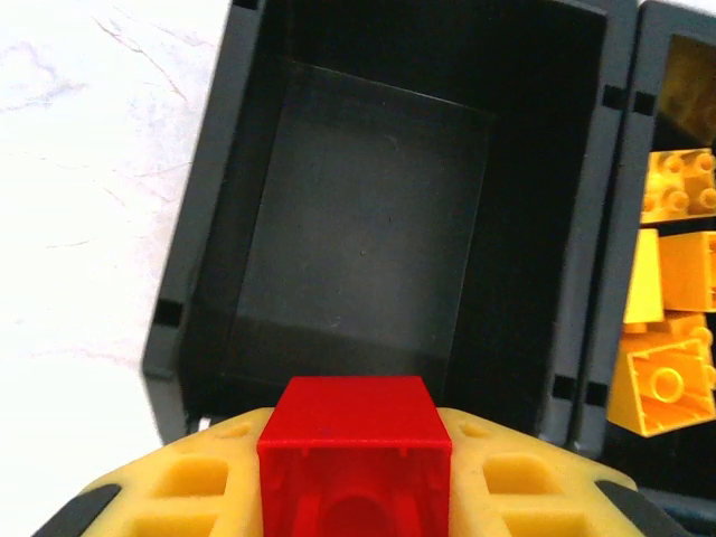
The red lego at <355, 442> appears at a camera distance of 0.063 m.
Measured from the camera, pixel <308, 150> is 0.199 m away.
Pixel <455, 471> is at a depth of 0.065 m.
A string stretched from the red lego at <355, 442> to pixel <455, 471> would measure 0.016 m.
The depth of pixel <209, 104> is 0.121 m.
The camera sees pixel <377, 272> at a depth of 0.201 m.
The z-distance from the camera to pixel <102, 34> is 0.191 m.
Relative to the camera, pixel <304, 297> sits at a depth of 0.197 m.
